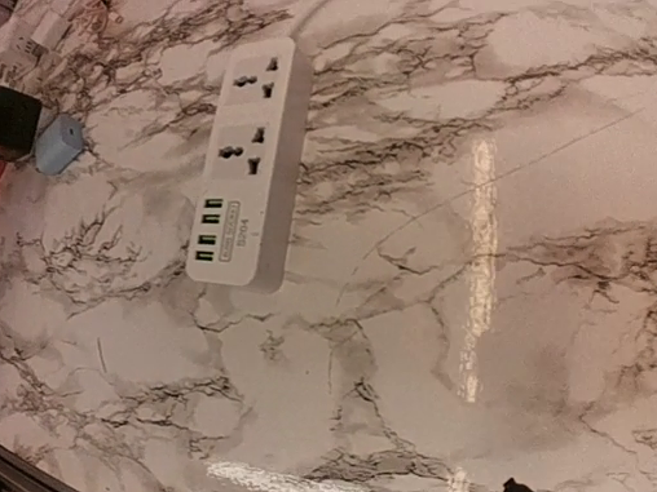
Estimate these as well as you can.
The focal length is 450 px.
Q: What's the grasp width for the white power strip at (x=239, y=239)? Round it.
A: about 2 inches
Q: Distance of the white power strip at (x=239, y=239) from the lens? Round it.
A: about 9 inches
